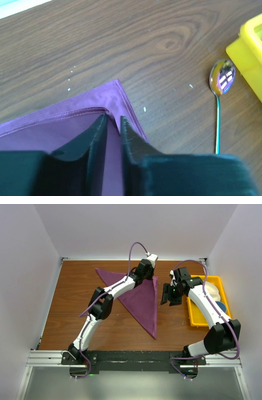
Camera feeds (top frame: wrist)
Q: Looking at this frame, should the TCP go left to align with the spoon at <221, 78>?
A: No.
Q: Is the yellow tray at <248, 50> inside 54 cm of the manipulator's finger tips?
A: Yes.
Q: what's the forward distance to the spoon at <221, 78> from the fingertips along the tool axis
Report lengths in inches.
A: Close to 4.1 in.
